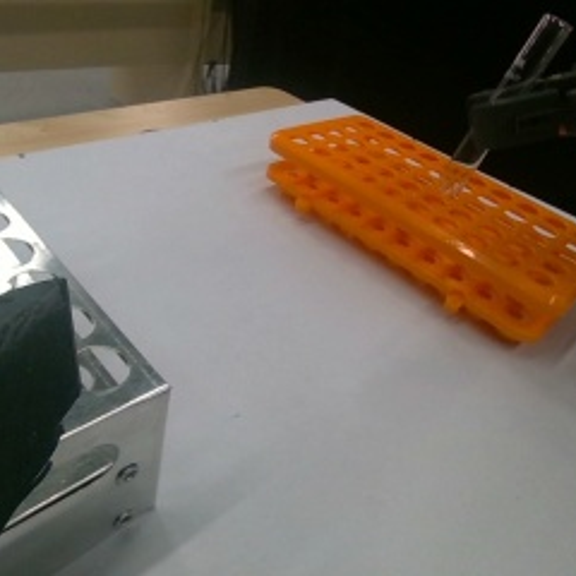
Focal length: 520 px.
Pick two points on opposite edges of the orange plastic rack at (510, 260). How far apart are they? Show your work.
True size ≈ 23.8 cm
Edge pixels: (271, 137), (574, 298)
Size in pixels = √((574 − 271)² + (298 − 137)²) = 343 px
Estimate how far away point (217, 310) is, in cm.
30.7
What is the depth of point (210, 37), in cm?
179.7
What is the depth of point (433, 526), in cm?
22.5
